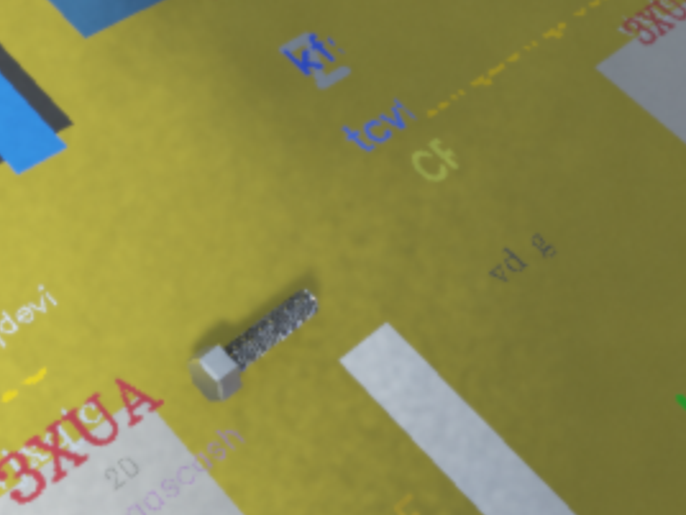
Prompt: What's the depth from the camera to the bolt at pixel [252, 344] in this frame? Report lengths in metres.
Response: ~0.384 m

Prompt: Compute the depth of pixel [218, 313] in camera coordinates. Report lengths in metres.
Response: ~0.400 m

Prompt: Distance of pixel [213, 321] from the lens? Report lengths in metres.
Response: ~0.398 m

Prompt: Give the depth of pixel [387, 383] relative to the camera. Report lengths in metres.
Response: ~0.404 m

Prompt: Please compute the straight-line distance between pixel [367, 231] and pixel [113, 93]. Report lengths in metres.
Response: ~0.110 m

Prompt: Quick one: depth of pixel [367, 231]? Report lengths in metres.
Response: ~0.435 m

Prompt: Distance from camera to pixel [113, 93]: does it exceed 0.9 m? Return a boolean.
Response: false

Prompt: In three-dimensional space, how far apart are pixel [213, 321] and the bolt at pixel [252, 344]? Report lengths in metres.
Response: ~0.021 m

